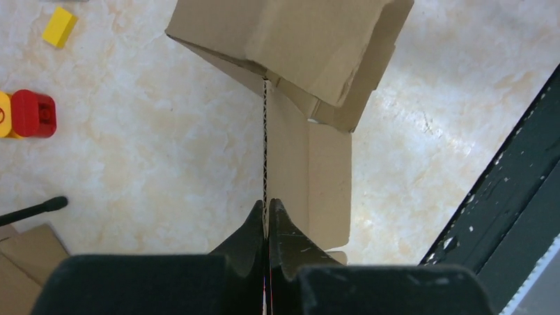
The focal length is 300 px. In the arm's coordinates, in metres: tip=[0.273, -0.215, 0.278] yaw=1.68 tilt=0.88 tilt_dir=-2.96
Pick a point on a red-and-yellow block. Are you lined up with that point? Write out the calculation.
Red-and-yellow block: at (17, 113)
Where the gripper would land, going straight down: (287, 183)
Error right in the image ≈ -0.356 m
Error up in the image ≈ 0.091 m
Image right, in the arm's axes = (cos(yaw), sin(yaw)) = (cos(1.68), sin(1.68)) = (-0.109, 0.994)
Image up, in the arm's axes = (-sin(yaw), cos(yaw)) = (-0.994, -0.109)
Move = error right × image right + error up × image up = -0.356 × (-0.109, 0.994) + 0.091 × (-0.994, -0.109) = (-0.052, -0.364) m
New position = tip + move = (0.273, -0.215) + (-0.052, -0.364) = (0.221, -0.579) m
Distance to move = √((-0.052)² + (-0.364)²) = 0.368 m
Lined up (within 0.02 m)? 0.368 ≥ 0.02, so no
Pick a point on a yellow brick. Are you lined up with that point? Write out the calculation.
Yellow brick: at (59, 26)
Where the gripper would land, going straight down: (287, 183)
Error right in the image ≈ -0.312 m
Error up in the image ≈ 0.215 m
Image right, in the arm's axes = (cos(yaw), sin(yaw)) = (cos(1.68), sin(1.68)) = (-0.109, 0.994)
Image up, in the arm's axes = (-sin(yaw), cos(yaw)) = (-0.994, -0.109)
Move = error right × image right + error up × image up = -0.312 × (-0.109, 0.994) + 0.215 × (-0.994, -0.109) = (-0.180, -0.334) m
New position = tip + move = (0.273, -0.215) + (-0.180, -0.334) = (0.093, -0.549) m
Distance to move = √((-0.180)² + (-0.334)²) = 0.379 m
Lined up (within 0.02 m)? 0.379 ≥ 0.02, so no
